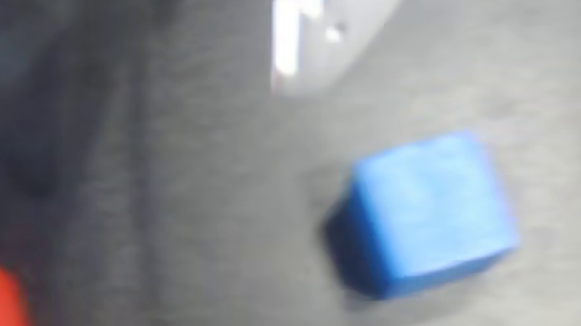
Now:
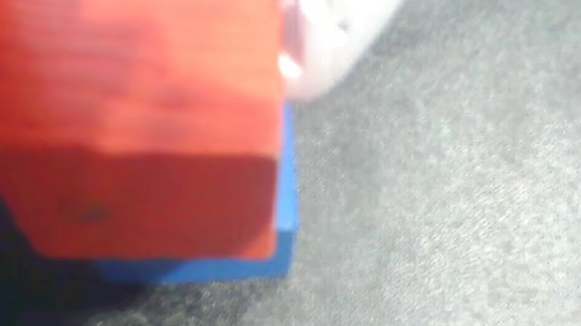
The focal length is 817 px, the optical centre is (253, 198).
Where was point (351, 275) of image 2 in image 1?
[504, 267]
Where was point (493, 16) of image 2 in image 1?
[540, 79]
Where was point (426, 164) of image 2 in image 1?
[527, 187]
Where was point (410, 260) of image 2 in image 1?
[535, 250]
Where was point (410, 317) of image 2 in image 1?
[545, 284]
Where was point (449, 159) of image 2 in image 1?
[539, 181]
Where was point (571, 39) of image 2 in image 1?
out of view
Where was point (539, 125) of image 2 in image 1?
out of view
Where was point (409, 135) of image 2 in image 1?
[511, 171]
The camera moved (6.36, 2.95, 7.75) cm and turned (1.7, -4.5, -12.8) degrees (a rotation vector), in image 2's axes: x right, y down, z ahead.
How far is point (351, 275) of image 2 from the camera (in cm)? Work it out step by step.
In image 1: (504, 267)
Lens distortion: small
Corrected for the turn = (504, 267) rotated by (-1.7, 4.5, 12.8) degrees = (552, 356)
Shift in x = 552 - 351 = 201 px
Pixels from centre = 552 - 253 = 299 px
Depth = (focal length * move right - pixels from centre * move ahead) / shift = (817 * 6.36 - 299 * 7.75) / 201 = (5196.12 - 2317.25) / 201 = 2878.87 / 201 = 14.3 cm
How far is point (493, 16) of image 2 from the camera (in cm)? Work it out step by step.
In image 1: (540, 79)
Lens distortion: too large to triangulate
Depth by eye: about 16.0 cm
